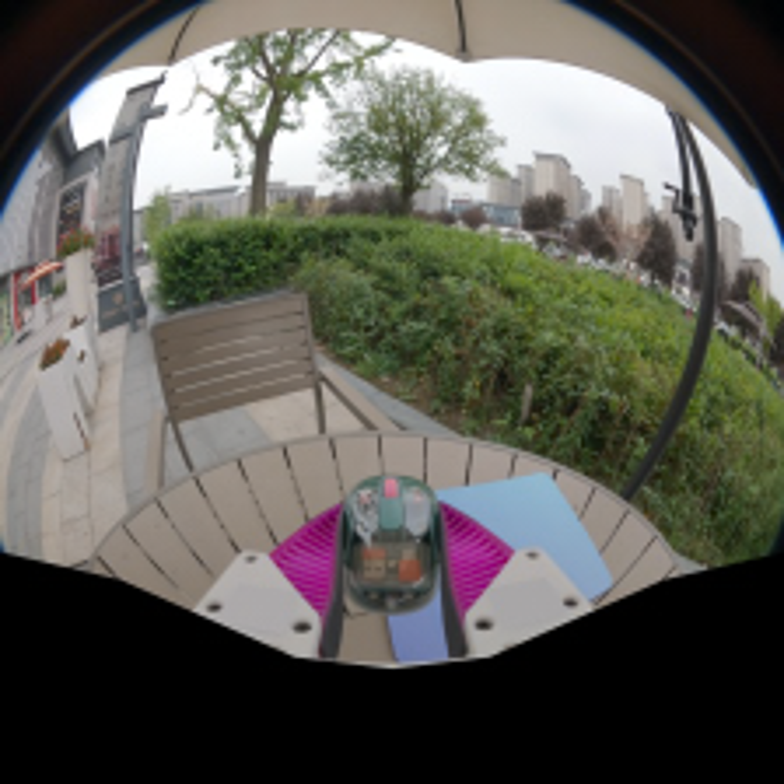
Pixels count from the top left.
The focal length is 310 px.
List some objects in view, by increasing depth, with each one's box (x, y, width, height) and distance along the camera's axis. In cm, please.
wooden slat chair: [91, 430, 588, 235], 25.5 cm
light blue folder: [388, 472, 224, 190], 34.1 cm
wooden slat chair: [147, 290, 252, 204], 73.2 cm
green tree: [182, 203, 38, 17], 348.0 cm
green tree: [522, 192, 45, 39], 408.8 cm
green tree: [462, 206, 24, 25], 505.0 cm

